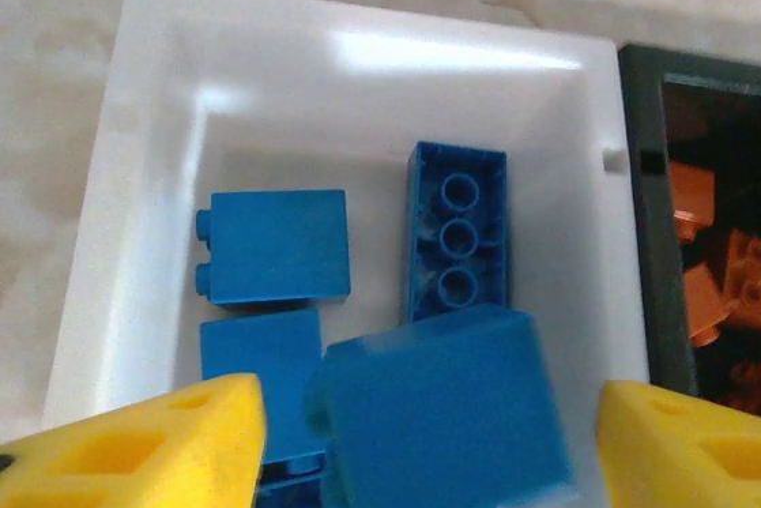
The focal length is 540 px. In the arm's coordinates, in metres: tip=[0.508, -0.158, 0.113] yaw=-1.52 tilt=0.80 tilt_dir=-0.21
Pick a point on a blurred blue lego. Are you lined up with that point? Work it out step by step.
Blurred blue lego: at (443, 410)
Spot straight below the gripper: (431, 405)
Offset right in the picture ≈ -0.005 m (as if seen from straight overhead; perspective puts the point's pixel right of the landing spot)
Offset up in the picture ≈ 0.000 m
Picture right, in the arm's axes = (cos(yaw), sin(yaw)) = (cos(-1.52), sin(-1.52)) = (0.051, -0.999)
Picture up, in the arm's axes = (-sin(yaw), cos(yaw)) = (0.999, 0.051)
Move = offset right * picture right + offset up * picture up = -0.005 * (0.051, -0.999) + 0.000 * (0.999, 0.051) = (0.000, 0.005) m
New position = tip + move = (0.508, -0.158) + (0.000, 0.005) = (0.508, -0.153) m
Length of the move = sqrt(0.000^2 + 0.005^2) = 0.005 m
Lined up (within 0.02 m)? 0.005 < 0.02, so yes
